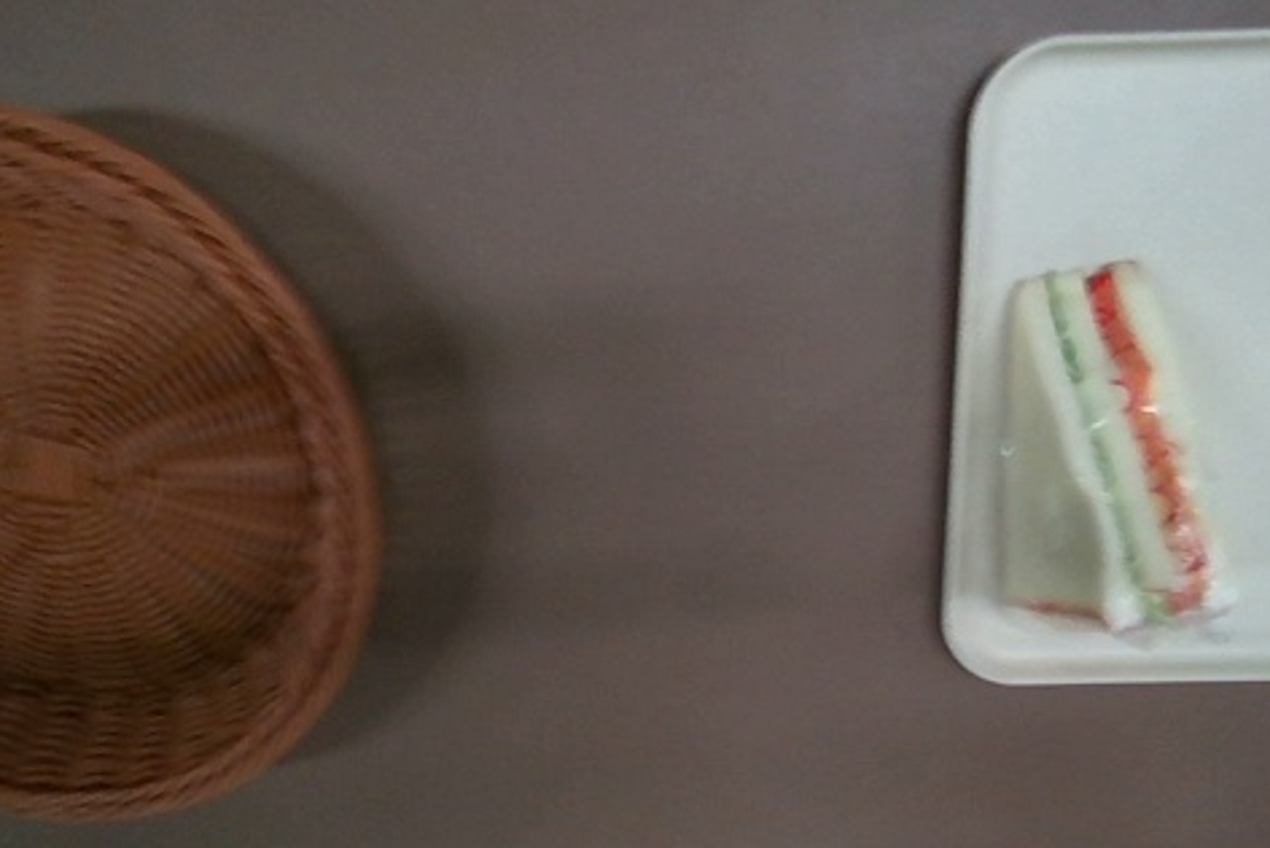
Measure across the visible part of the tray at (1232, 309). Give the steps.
Physical size ≈ 27.1 cm
Opposite edges: (1232, 33), (1232, 679)
Apparent size = 679 - 33 = 646 px
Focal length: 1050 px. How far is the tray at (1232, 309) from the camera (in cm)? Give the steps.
Distance = focal length × physical size / apparent size = 1050 × 27.1 / 646 = 44.0 cm
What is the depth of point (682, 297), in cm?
42.7
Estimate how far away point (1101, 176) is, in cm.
40.6
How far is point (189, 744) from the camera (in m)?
0.454
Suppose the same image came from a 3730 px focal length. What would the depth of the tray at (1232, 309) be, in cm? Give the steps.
Distance = focal length × physical size / apparent size = 3730 × 27.1 / 646 = 156.5 cm
